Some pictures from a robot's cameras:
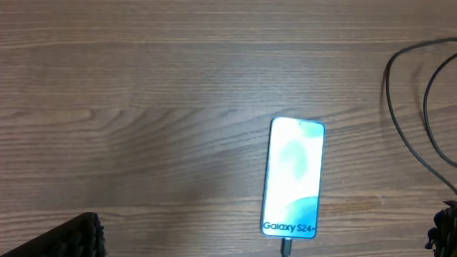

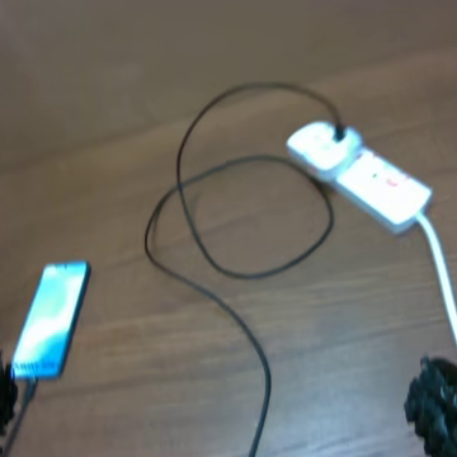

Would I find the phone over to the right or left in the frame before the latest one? right
